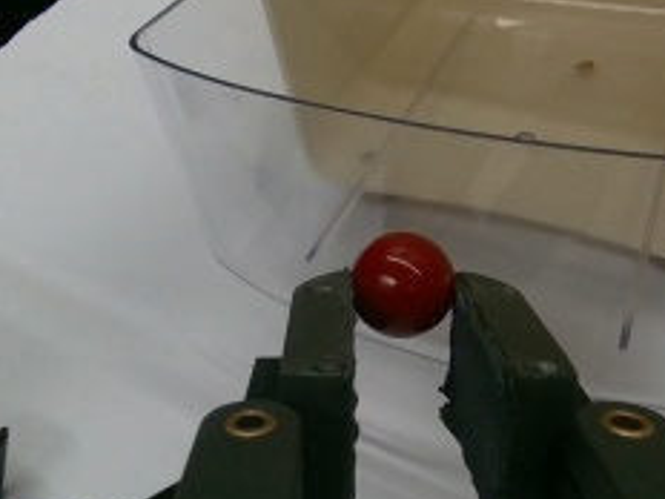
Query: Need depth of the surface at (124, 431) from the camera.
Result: ~176 millimeters
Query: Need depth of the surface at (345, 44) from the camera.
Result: ~250 millimeters
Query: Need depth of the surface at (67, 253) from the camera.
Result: ~224 millimeters
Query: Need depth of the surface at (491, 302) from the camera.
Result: ~94 millimeters
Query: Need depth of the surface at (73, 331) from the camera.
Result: ~202 millimeters
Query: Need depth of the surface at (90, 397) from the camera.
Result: ~185 millimeters
